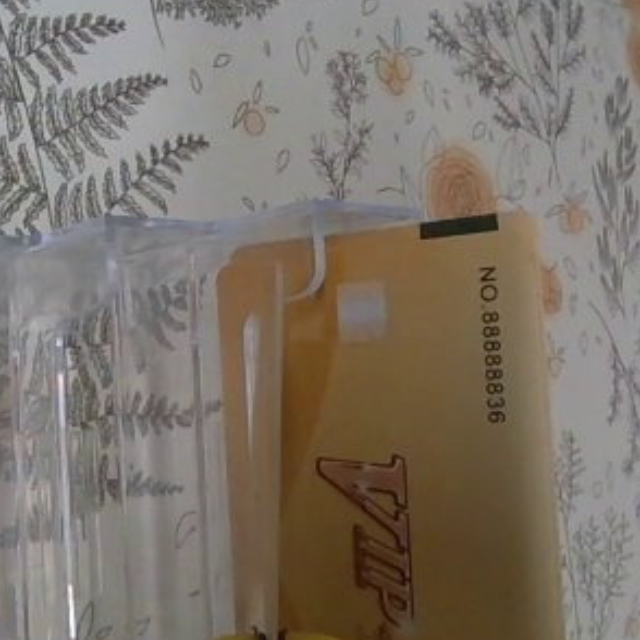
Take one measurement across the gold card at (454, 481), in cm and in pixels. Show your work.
Real size ≈ 4.2 cm
Endpoints: (281, 481), (551, 481)
Apparent size = 551 - 281 = 270 px
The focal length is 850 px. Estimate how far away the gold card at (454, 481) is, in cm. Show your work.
Depth = focal length * real size / apparent size = 850 * 4.2 / 270 = 13.2 cm
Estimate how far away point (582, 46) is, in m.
0.36
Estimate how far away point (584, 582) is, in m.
0.33
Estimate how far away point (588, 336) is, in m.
0.35
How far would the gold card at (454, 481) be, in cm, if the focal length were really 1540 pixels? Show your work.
Depth = focal length * real size / apparent size = 1540 * 4.2 / 270 = 24.0 cm
